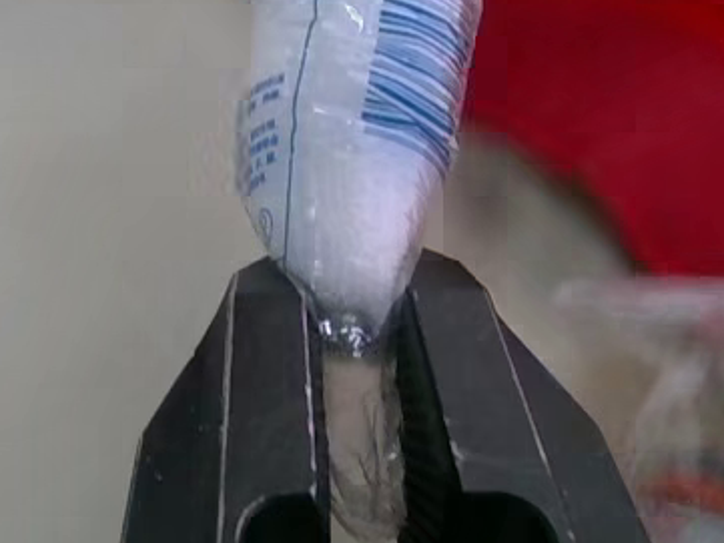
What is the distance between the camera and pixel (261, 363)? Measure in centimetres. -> The camera sees pixel (261, 363) at a depth of 7 cm.
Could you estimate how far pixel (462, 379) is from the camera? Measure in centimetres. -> The z-distance from the camera to pixel (462, 379) is 7 cm.
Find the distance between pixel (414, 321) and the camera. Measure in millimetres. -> Pixel (414, 321) has a depth from the camera of 76 mm.
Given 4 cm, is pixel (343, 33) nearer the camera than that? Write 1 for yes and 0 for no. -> 0
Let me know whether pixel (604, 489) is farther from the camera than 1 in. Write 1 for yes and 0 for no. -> 1
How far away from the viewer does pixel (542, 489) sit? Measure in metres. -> Pixel (542, 489) is at a depth of 0.06 m.
